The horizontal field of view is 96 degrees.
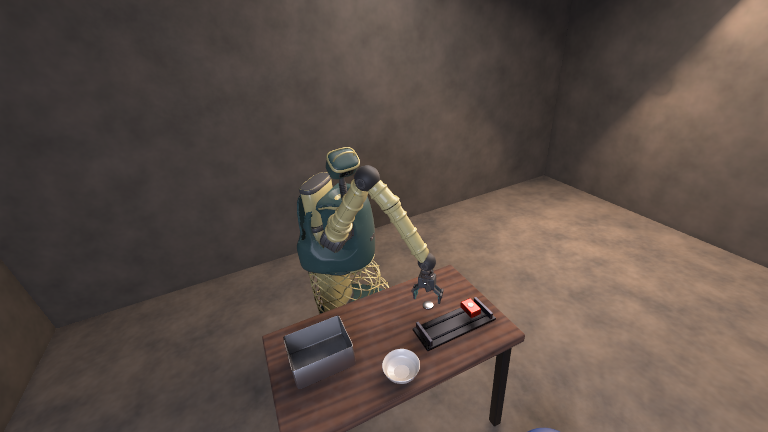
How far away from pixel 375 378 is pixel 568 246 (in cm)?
256.7

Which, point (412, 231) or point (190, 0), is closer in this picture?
point (412, 231)

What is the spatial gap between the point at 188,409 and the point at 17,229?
1.836 meters

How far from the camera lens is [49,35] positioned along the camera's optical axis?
2.142 metres

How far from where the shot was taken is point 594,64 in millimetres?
3603

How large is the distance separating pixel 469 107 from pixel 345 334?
2914 mm

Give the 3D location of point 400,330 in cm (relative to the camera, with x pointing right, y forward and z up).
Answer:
(7.9, 164.2, -54.5)

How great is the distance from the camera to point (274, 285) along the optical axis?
312.5 centimetres

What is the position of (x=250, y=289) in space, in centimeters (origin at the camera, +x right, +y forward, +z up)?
(-120.2, 310.5, -66.2)

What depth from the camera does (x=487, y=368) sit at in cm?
222.6

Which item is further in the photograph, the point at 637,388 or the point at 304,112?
the point at 304,112

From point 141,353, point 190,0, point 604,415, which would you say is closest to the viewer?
point 604,415

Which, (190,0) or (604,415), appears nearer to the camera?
(604,415)

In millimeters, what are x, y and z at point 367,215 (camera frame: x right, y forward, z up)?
(-96, 2015, 3)

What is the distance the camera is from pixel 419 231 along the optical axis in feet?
12.115

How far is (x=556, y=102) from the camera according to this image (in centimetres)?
414.4

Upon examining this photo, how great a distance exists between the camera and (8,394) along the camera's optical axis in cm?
224.7

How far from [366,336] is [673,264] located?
2.843 m

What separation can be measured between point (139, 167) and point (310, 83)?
1480 mm

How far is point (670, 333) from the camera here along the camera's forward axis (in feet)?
7.662

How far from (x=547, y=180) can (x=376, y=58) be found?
2780 millimetres

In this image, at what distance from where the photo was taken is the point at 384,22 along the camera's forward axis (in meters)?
2.939

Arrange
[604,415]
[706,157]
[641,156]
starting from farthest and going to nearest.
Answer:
1. [641,156]
2. [706,157]
3. [604,415]
